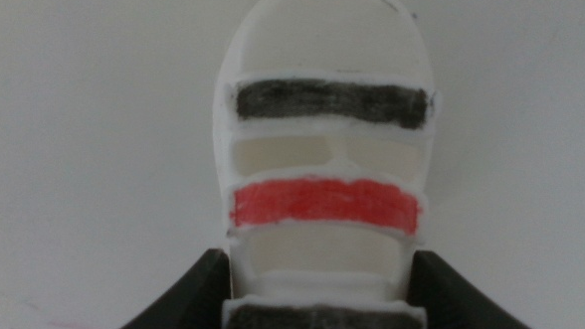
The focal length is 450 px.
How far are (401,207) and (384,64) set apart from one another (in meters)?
0.030

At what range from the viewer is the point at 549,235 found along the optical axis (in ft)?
0.467

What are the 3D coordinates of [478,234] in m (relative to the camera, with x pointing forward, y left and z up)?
(0.142, -0.058, -0.022)

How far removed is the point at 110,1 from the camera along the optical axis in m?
0.125

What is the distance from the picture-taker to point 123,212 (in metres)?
0.140

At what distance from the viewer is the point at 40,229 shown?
0.141m

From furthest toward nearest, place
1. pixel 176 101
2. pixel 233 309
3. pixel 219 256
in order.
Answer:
pixel 176 101 > pixel 219 256 > pixel 233 309

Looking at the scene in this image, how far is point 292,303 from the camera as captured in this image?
0.273ft

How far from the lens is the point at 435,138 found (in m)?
0.135

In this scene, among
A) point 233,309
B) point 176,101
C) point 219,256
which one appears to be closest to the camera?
point 233,309

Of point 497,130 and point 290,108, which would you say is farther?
point 497,130

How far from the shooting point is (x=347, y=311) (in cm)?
8.3

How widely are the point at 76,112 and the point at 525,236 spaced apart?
0.467 ft

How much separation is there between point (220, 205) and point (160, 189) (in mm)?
19

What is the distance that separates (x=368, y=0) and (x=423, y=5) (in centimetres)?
3.7

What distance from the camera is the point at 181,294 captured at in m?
0.089

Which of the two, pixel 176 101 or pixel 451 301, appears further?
pixel 176 101

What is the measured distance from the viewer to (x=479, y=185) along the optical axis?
138mm

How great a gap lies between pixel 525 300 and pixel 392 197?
8.8cm

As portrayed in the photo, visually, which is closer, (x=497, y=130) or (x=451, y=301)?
(x=451, y=301)

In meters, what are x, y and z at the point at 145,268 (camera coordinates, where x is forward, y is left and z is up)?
(0.144, 0.047, -0.034)

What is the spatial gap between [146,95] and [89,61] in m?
0.019

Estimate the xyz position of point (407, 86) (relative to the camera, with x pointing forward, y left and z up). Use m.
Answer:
(0.090, -0.023, 0.015)
